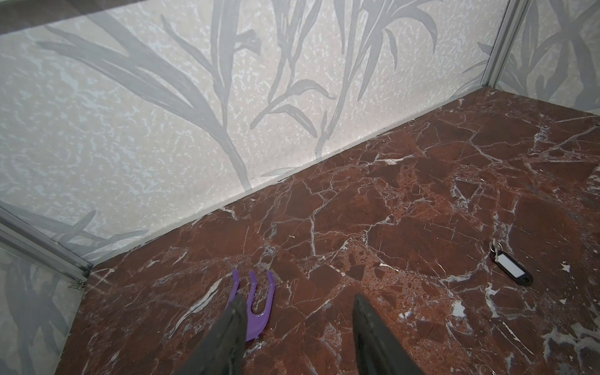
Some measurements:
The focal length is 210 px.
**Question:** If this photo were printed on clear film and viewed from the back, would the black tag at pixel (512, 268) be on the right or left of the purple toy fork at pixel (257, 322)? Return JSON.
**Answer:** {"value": "left"}

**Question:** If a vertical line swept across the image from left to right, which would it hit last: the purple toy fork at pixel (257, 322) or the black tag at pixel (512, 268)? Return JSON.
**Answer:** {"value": "the black tag"}

